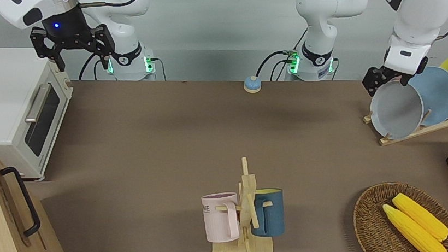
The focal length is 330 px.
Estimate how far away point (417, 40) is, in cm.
68.5
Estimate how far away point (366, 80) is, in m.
0.852
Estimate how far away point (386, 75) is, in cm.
82.3
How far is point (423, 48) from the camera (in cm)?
69.8
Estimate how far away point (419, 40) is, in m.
0.684
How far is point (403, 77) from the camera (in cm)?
88.6
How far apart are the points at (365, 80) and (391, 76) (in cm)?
6.0
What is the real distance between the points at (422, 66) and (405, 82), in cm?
5.9
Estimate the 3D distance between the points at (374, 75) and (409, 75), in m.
0.108
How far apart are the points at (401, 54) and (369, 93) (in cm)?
18.8
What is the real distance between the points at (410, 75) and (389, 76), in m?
0.076
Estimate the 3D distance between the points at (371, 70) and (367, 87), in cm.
4.7
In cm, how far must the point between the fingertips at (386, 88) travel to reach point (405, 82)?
4.7
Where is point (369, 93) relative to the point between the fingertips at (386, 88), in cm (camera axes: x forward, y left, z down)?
-1.5, 5.2, 1.7
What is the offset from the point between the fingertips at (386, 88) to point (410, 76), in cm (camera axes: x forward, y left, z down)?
-4.6, -4.0, -2.3
